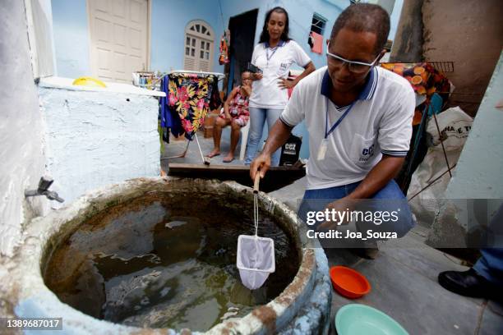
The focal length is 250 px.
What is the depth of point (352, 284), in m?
1.897
